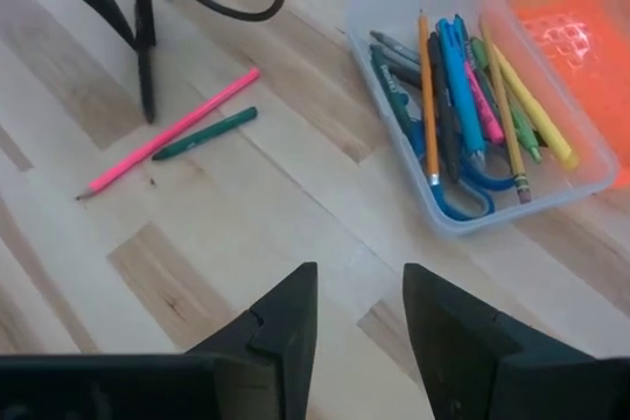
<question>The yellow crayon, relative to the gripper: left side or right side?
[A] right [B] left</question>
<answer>A</answer>
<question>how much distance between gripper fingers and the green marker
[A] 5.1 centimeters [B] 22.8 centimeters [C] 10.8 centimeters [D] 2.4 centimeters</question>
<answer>B</answer>
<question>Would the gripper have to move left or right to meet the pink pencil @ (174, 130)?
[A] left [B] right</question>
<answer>A</answer>
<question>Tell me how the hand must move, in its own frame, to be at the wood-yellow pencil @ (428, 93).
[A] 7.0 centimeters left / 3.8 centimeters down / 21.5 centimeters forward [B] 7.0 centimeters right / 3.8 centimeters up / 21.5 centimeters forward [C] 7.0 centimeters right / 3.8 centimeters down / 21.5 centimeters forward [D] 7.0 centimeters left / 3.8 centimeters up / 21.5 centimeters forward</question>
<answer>B</answer>
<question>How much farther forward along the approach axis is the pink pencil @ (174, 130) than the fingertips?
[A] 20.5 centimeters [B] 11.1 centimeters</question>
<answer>A</answer>
